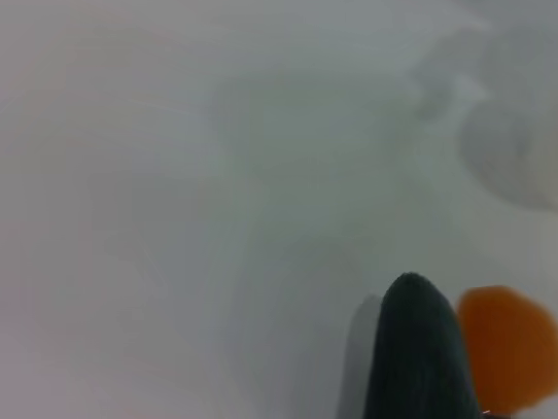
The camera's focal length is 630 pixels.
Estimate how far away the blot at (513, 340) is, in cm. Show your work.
Actual span ≈ 4.9 cm
Opposite edges: (501, 287), (529, 407)
Span in pixels = √((529 − 501)² + (407 − 287)²) = 123 px
Depth = focal length × actual span ÷ span in pixels = 630 × 4.9 ÷ 123 = 25.1 cm
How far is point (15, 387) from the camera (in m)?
0.228
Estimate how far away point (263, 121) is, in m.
0.301
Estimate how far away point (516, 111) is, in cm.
31.9
